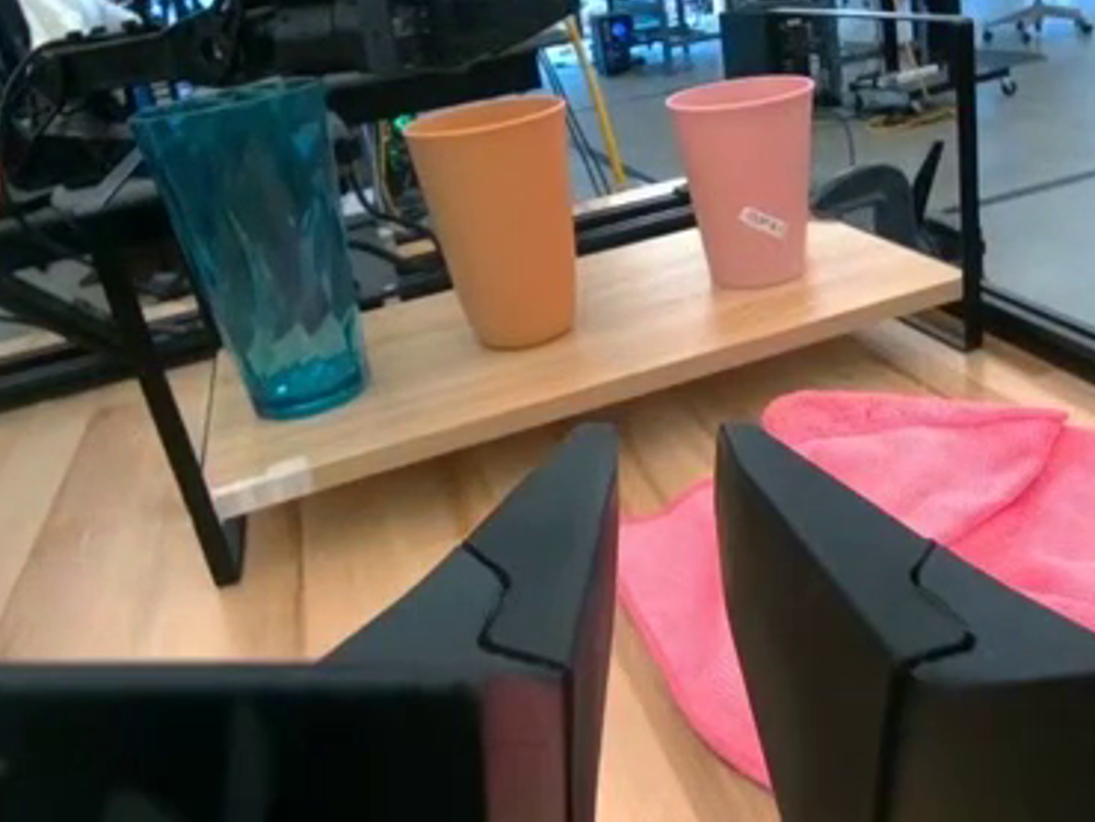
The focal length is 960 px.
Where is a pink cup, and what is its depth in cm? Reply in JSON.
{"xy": [744, 116], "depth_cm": 50.9}
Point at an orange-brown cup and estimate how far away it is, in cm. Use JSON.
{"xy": [492, 143], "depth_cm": 46.9}
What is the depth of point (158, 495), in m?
0.532
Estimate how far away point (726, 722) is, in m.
0.304
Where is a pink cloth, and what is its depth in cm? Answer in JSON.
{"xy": [1052, 498], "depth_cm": 38.0}
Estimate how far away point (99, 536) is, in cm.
49.8
